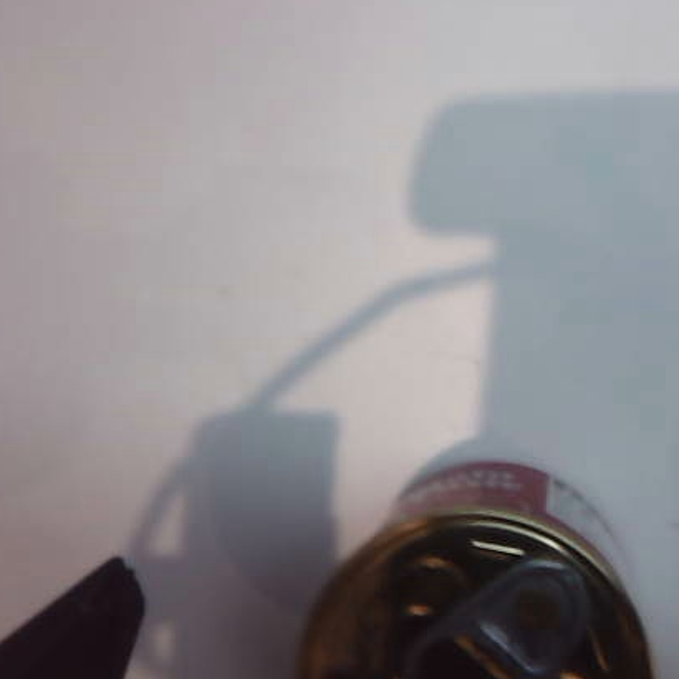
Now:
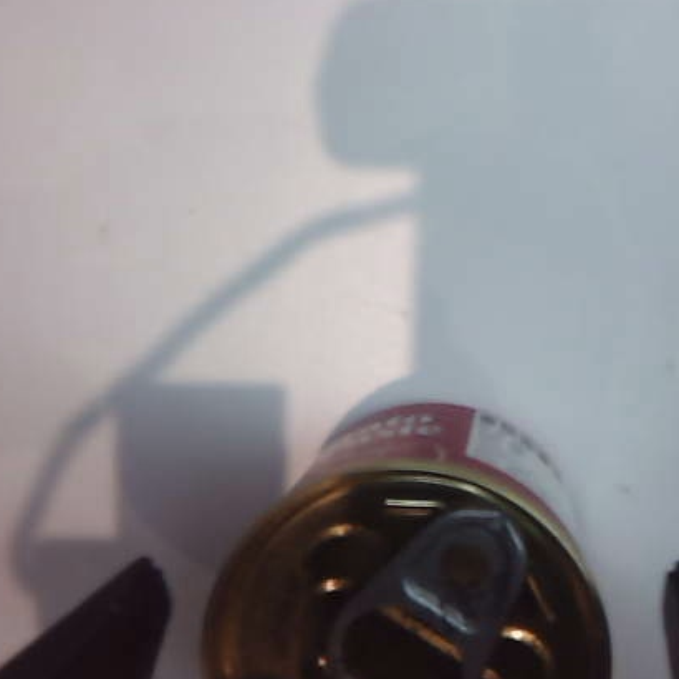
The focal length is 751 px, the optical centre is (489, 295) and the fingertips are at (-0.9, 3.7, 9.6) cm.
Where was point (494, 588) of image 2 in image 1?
[558, 635]
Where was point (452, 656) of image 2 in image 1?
out of view
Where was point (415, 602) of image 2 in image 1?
[488, 637]
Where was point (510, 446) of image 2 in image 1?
[581, 512]
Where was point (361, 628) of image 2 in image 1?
[435, 654]
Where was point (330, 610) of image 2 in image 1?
[408, 635]
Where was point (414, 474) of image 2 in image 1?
[502, 522]
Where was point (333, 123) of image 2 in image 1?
[422, 200]
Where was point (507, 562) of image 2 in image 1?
[573, 613]
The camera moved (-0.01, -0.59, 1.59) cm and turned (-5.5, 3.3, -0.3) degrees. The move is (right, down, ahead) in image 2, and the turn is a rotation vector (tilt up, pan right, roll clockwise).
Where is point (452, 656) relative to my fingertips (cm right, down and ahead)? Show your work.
Same point in image 1: out of view, so can't triangulate
Depth by eye ≈ 9.9 cm
Right of the camera = (x - centre x) · depth / focal length = (452 - 489) · 9.9 / 751 = -0.5 cm
Down from the camera = (y - centre y) · depth / focal length = (656 - 295) · 9.9 / 751 = 4.8 cm
From the fingertips = (right, down, depth) - fingertips = (-0.5, 4.8, 9.9) - (-0.9, 3.7, 9.6) = (0.4, 1.1, 0.3) cm
Between the fingers? yes
